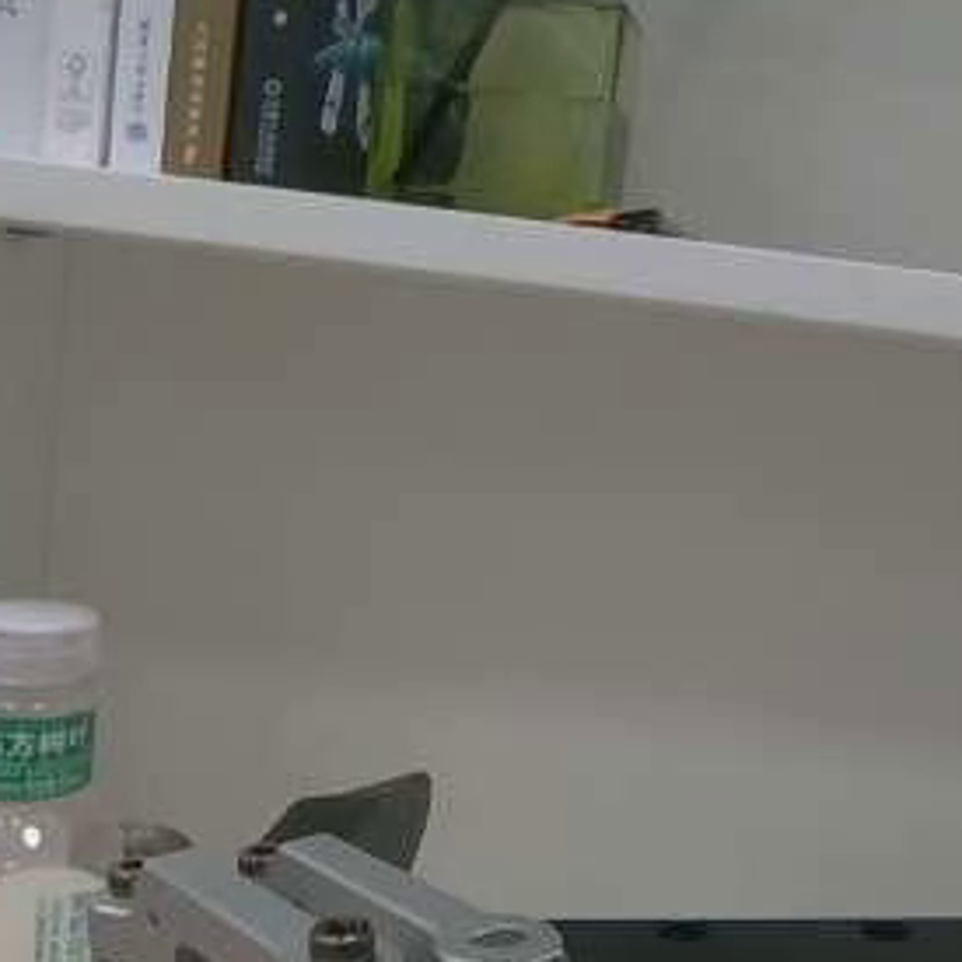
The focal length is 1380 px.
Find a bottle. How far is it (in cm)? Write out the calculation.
Location: (505, 82)
Edge pixels: (381, 49), (635, 75)
Size in pixels = √((635 - 381)² + (75 - 49)²) = 255 px
Real size ≈ 9.4 cm
Depth = focal length × real size / size in pixels = 1380 × 9.4 / 255 = 50.9 cm
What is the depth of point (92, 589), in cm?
65.7
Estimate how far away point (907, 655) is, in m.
0.652
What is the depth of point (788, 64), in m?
0.623
